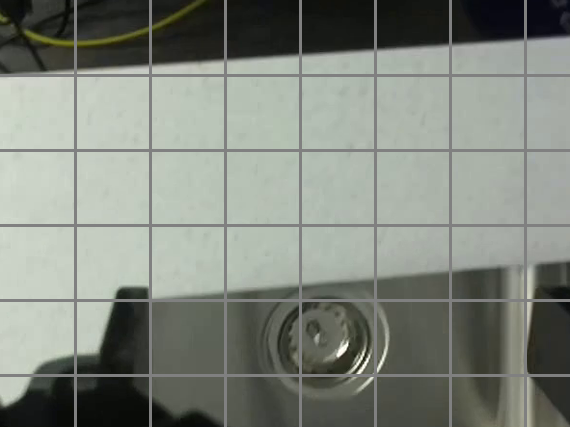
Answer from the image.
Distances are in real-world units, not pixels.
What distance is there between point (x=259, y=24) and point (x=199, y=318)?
824 millimetres
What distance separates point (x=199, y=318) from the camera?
627 millimetres
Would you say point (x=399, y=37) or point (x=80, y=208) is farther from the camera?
point (x=399, y=37)
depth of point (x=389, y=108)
464 millimetres
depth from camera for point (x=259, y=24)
1320 millimetres
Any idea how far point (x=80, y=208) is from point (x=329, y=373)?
335 millimetres
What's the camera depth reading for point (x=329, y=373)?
680 millimetres
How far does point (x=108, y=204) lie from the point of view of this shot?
440 millimetres
